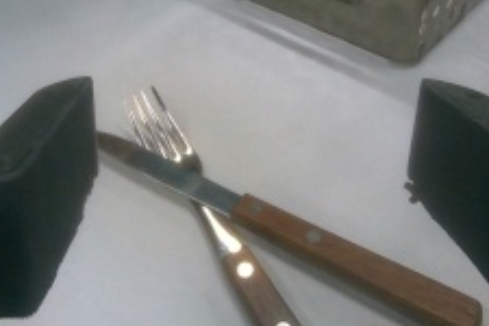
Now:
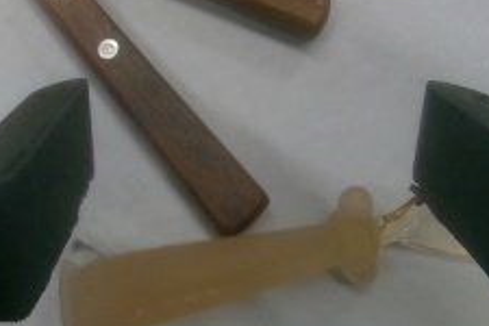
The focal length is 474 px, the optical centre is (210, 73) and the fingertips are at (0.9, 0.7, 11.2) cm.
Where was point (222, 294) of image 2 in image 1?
out of view
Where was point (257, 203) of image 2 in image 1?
out of view
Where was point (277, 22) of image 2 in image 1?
[430, 324]
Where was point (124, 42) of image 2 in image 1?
out of view
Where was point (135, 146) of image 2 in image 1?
out of view
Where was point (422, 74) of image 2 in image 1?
out of view
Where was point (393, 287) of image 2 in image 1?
out of view
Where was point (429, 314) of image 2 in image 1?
out of view
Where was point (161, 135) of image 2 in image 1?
out of view
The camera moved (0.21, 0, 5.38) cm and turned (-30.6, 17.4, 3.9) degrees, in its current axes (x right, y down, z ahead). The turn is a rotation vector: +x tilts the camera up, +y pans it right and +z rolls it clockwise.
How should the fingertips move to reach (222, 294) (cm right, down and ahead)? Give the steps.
In image 1: out of view, so can't triangulate
Depth ≈ 12.2 cm
Right of the camera = (x − centre x) × depth ÷ focal length = (222 − 210) × 12.2 ÷ 474 = 0.3 cm
Down from the camera = (y − centre y) × depth ÷ focal length = (294 − 73) × 12.2 ÷ 474 = 5.7 cm
From the fingertips = (right, down, depth) − fingertips = (0.3, 5.7, 12.2) − (0.9, 0.7, 11.2) = (-0.6, 5.0, 1.0) cm
Between the fingers? no
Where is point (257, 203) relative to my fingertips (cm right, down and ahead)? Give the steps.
In image 1: out of view, so can't triangulate
Depth ≈ 12.4 cm
Right of the camera = (x − centre x) × depth ÷ focal length = (257 − 210) × 12.4 ÷ 474 = 1.2 cm
Down from the camera = (y − centre y) × depth ÷ focal length = (203 − 73) × 12.4 ÷ 474 = 3.4 cm
From the fingertips = (right, down, depth) − fingertips = (1.2, 3.4, 12.4) − (0.9, 0.7, 11.2) = (0.3, 2.7, 1.2) cm
Between the fingers? no
